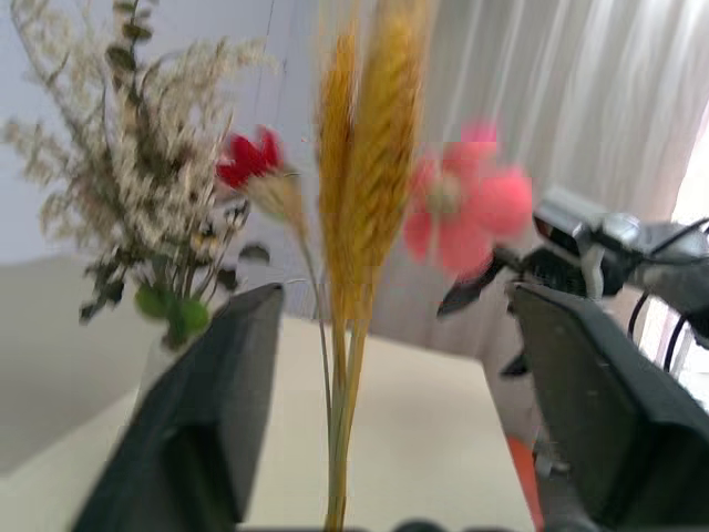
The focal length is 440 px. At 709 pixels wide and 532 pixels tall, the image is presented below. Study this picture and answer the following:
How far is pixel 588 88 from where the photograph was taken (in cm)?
124.6

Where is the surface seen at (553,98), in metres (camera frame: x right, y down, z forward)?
(0.584, -0.500, 1.278)

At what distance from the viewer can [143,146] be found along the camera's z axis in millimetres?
228

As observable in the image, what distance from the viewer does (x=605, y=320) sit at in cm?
7.6

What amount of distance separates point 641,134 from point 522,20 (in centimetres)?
47.8

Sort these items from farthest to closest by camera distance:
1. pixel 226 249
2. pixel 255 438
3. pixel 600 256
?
1. pixel 600 256
2. pixel 226 249
3. pixel 255 438

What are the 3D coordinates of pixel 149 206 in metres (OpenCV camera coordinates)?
(-0.110, -0.033, 0.233)

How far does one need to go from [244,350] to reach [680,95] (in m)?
1.501

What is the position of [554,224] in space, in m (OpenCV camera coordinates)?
(0.152, -0.033, 0.331)

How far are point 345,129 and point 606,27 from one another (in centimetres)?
145.6

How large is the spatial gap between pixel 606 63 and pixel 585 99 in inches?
4.17

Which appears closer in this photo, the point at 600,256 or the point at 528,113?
the point at 600,256

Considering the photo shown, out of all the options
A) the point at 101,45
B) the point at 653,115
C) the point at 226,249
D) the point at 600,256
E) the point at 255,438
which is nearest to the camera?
the point at 255,438

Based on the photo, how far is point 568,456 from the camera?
79 mm

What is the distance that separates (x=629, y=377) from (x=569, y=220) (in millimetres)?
298

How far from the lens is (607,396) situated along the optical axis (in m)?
0.067

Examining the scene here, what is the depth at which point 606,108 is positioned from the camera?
4.058ft

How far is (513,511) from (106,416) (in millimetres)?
385

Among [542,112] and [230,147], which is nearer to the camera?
[230,147]

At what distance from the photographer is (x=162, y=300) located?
0.258 metres

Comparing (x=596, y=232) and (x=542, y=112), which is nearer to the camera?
(x=596, y=232)

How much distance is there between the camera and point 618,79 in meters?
1.220

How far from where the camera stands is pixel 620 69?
1.215m
